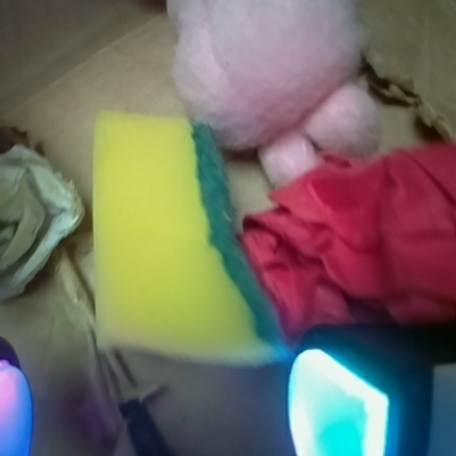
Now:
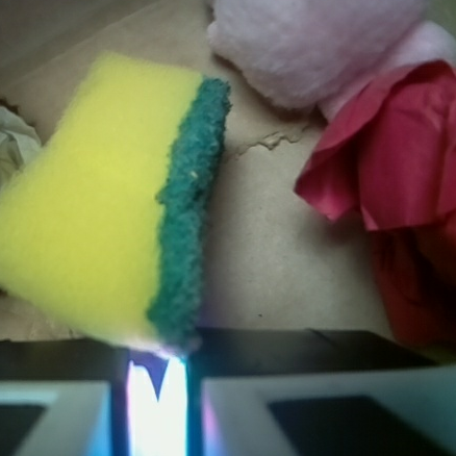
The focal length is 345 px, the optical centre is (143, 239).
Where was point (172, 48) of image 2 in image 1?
[158, 70]
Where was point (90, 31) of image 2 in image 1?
[84, 55]
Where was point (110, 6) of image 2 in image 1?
[101, 30]
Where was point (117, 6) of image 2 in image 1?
[107, 30]
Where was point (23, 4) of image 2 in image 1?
[22, 33]
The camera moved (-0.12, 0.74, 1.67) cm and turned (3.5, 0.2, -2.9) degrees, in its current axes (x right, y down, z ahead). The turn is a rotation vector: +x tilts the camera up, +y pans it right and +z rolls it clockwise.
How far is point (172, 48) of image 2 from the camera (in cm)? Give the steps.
Match in image 1: (158, 70)
Lens distortion: too large to triangulate
Depth by eye: about 10.0 cm
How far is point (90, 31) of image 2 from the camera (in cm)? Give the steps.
Match in image 1: (84, 55)
Lens distortion: too large to triangulate
Depth by eye: about 10.7 cm
